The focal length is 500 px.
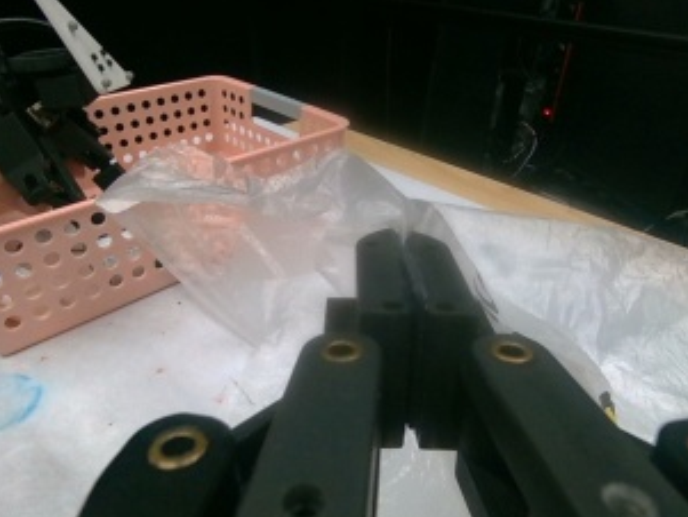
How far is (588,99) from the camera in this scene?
1.754 m

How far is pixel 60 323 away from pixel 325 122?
0.243 meters

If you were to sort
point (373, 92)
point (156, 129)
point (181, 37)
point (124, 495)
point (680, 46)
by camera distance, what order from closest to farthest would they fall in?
point (124, 495) → point (156, 129) → point (680, 46) → point (181, 37) → point (373, 92)

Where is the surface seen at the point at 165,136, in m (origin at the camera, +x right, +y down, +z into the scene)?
(-0.181, -0.124, 0.508)

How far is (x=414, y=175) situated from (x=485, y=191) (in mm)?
79

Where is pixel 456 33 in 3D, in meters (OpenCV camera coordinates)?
(0.307, -0.616, 1.347)

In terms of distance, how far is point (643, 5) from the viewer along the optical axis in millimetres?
1579

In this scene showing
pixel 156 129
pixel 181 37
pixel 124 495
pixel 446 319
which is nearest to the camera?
pixel 124 495

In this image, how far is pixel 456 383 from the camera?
80mm

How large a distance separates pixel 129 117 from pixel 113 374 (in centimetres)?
28.5

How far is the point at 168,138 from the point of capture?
508mm

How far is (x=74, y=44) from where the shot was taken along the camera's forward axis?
0.968ft

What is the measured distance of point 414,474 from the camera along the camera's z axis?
228mm

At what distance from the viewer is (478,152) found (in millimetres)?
1685

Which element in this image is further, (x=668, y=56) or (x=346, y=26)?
(x=346, y=26)

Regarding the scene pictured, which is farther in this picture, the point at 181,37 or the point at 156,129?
the point at 181,37

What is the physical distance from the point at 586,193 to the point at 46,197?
1.844m

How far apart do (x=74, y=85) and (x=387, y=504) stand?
299 millimetres

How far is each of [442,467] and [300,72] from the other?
4.570 feet

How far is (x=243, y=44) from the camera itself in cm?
138.5

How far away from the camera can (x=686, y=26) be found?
4.927ft

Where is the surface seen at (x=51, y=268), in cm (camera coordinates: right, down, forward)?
(-16.5, 0.6, 28.3)
